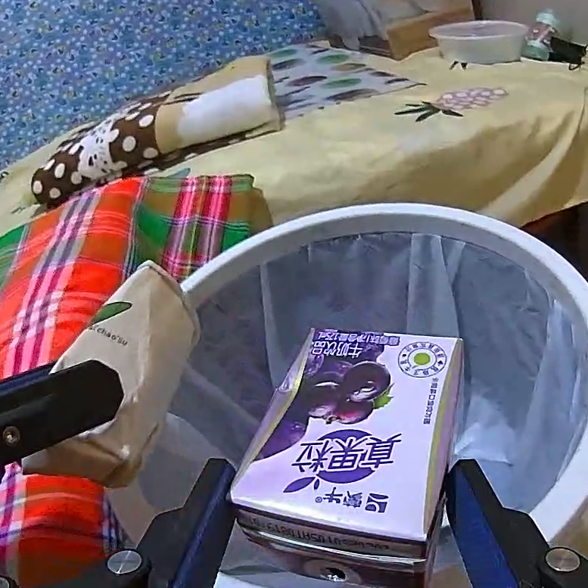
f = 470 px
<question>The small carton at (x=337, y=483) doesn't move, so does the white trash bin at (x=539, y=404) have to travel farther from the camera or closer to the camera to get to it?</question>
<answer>closer</answer>
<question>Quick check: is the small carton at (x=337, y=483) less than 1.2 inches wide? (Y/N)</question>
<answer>N.</answer>
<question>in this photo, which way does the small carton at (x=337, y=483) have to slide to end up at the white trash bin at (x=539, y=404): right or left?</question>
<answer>right</answer>
